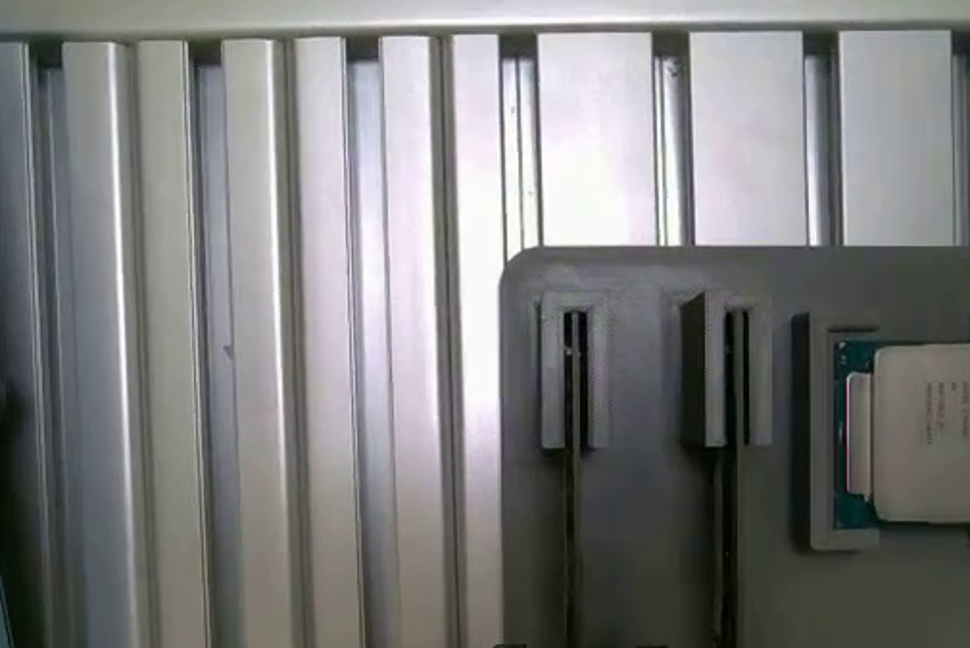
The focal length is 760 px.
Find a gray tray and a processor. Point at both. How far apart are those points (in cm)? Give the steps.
Gray tray: at (911, 641), depth ≈ 19.2 cm
Processor: at (944, 435), depth ≈ 17.7 cm
Gap in the image plane ≈ 5.3 cm
Depth gap = 19.2 - 17.7 = 1.5 cm
Straight-line distance = √(gap in the image plane² + depth gap²) = √(5.3² + 1.5²) = 5.5 cm
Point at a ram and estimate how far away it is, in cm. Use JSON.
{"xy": [573, 516], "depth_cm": 18.6}
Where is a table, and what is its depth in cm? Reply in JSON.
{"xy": [296, 448], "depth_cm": 19.3}
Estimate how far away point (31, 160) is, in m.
0.188
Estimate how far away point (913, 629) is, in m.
0.192
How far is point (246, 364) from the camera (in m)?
0.191
